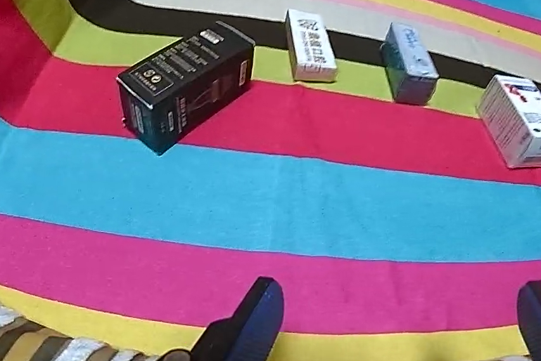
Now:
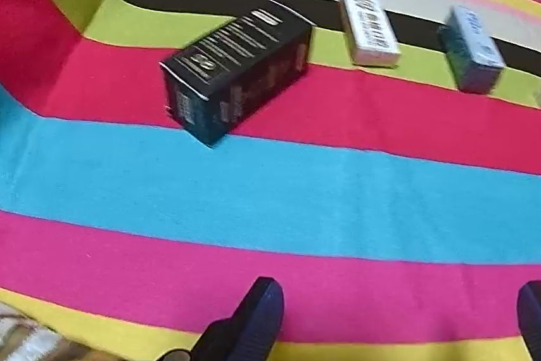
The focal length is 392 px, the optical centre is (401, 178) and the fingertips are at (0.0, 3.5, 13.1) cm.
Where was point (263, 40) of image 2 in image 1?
[205, 56]
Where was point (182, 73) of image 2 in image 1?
[134, 86]
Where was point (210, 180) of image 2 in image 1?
[159, 183]
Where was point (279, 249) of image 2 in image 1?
[216, 245]
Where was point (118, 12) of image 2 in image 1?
[84, 32]
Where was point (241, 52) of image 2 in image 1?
[185, 67]
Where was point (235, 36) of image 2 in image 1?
[181, 53]
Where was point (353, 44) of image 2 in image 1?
[294, 61]
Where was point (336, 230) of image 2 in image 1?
[268, 229]
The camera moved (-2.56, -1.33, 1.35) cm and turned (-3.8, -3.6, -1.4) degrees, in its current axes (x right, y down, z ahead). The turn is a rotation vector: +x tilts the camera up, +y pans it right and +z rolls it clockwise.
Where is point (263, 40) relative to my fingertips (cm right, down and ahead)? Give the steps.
In image 1: (205, 56)
Lens distortion: too large to triangulate
Estimated depth ≈ 18.8 cm
Right of the camera ≈ -7.3 cm
Down from the camera ≈ -7.3 cm
Offset = (right, down, depth) - fingertips = (-7.3, -7.3, 18.8) - (0.0, 3.5, 13.1) = (-7.3, -10.8, 5.7) cm
Would closing now pinch that exact spot? no
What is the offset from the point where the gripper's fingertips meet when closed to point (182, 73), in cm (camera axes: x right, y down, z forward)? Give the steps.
In image 1: (134, 86)
Lens distortion: too large to triangulate
Estimated depth ≈ 16.0 cm
Right of the camera ≈ -10.4 cm
Down from the camera ≈ -5.0 cm
Offset = (right, down, depth) - fingertips = (-10.4, -5.0, 16.0) - (0.0, 3.5, 13.1) = (-10.4, -8.5, 2.9) cm
Would closing now pinch that exact spot? no
